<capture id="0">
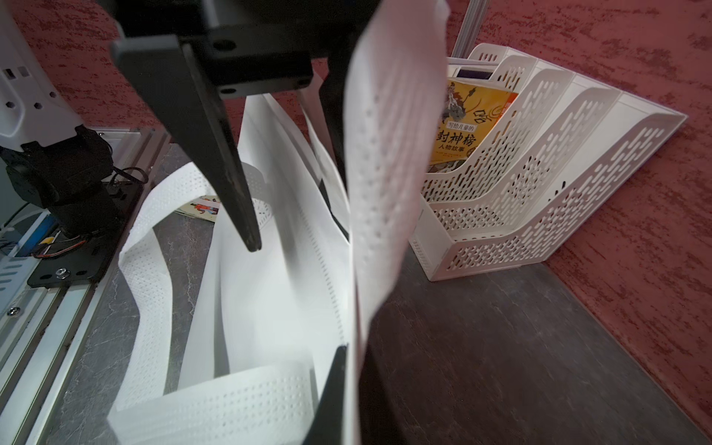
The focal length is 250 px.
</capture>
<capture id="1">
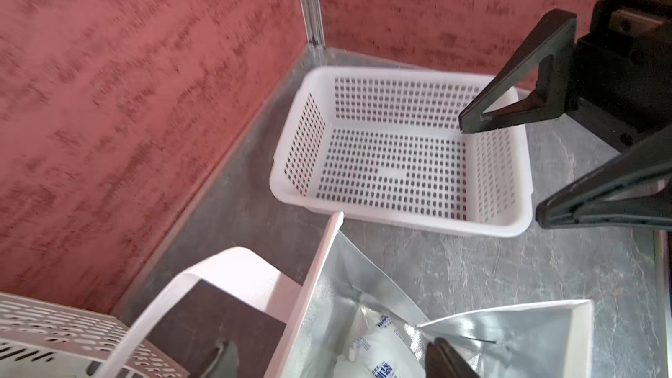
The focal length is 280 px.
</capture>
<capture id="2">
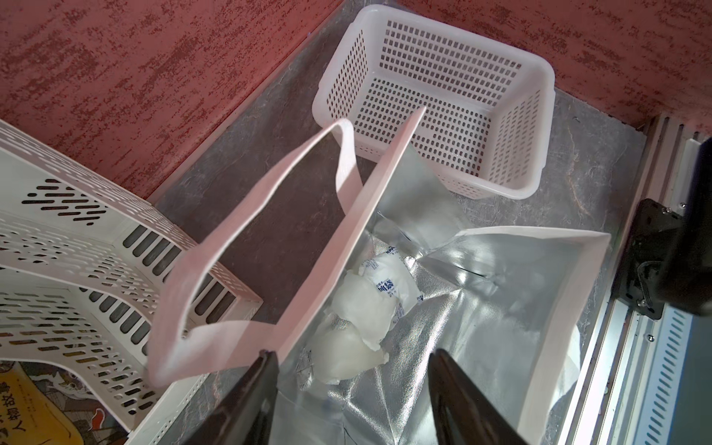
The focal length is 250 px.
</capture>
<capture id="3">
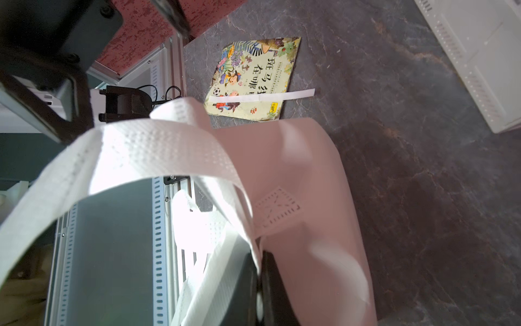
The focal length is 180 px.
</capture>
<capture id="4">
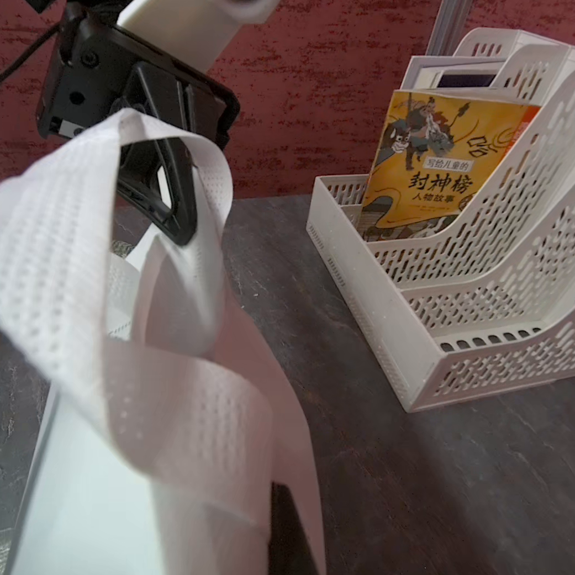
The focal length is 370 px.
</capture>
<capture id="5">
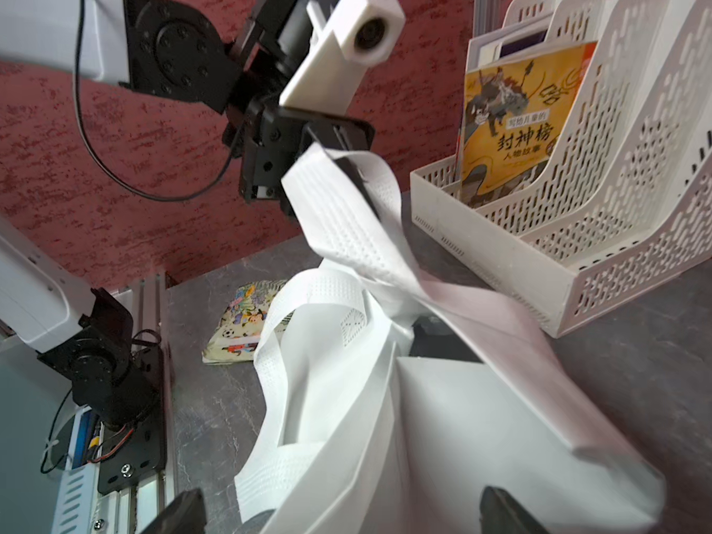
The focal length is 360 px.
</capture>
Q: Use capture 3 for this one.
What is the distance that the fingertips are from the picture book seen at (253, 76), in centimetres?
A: roughly 34.8 cm
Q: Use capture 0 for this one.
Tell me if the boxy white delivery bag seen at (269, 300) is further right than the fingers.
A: no
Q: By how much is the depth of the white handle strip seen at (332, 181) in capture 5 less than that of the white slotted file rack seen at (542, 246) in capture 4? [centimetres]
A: 23.6 cm
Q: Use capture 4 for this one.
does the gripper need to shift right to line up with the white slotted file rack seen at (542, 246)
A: yes
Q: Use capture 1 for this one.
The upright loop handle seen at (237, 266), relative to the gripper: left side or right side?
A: left
